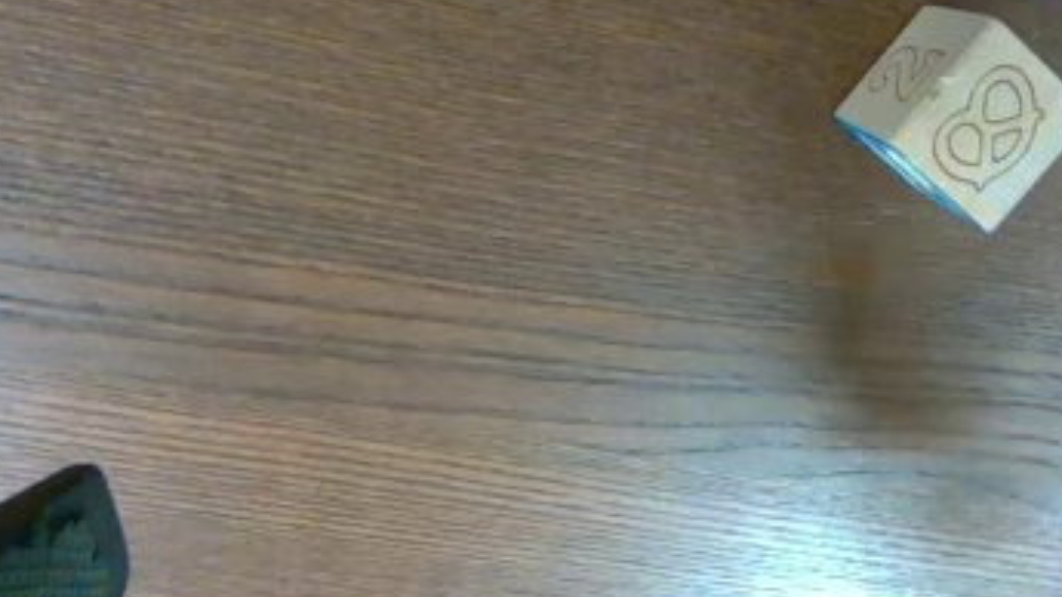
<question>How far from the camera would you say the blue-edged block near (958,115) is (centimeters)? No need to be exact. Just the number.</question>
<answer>19</answer>
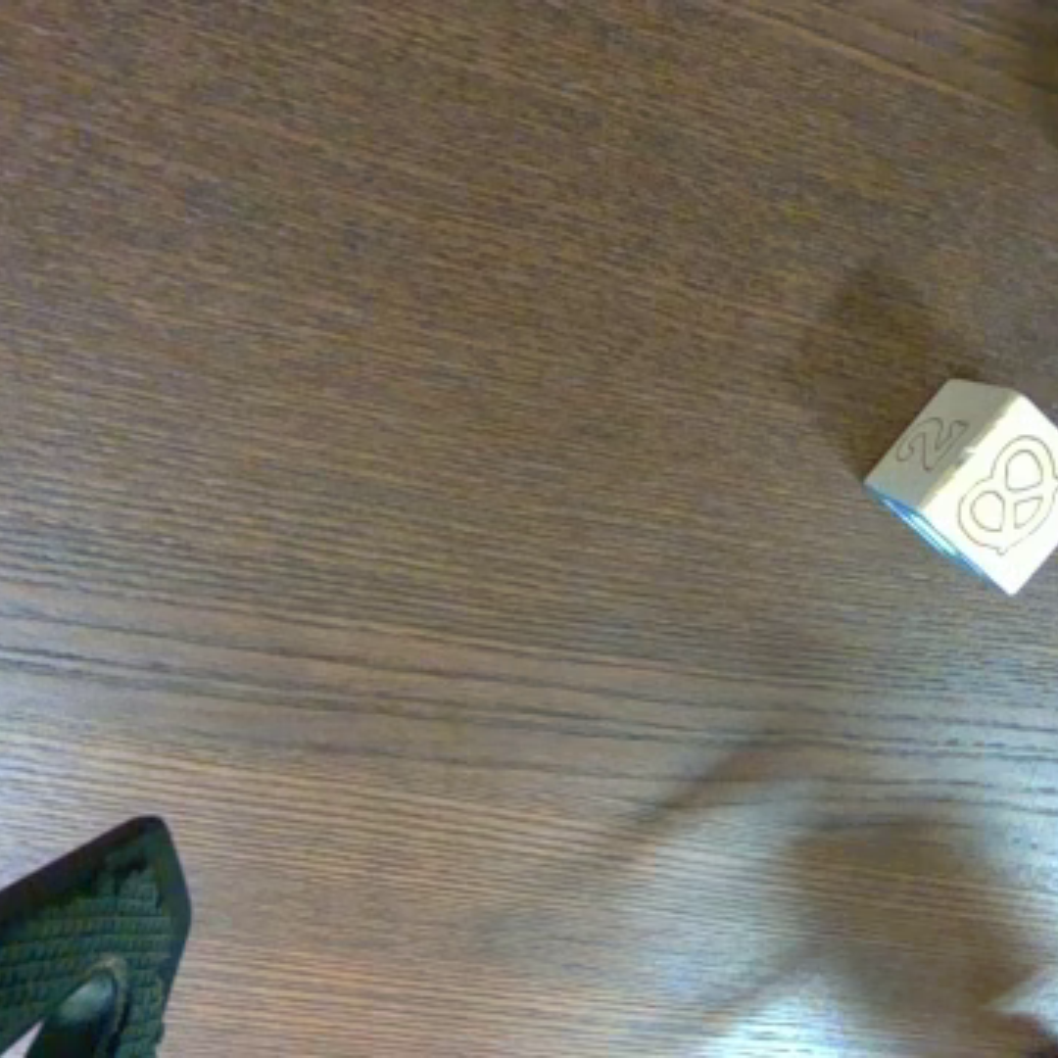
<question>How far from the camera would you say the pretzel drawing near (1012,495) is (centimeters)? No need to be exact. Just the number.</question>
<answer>19</answer>
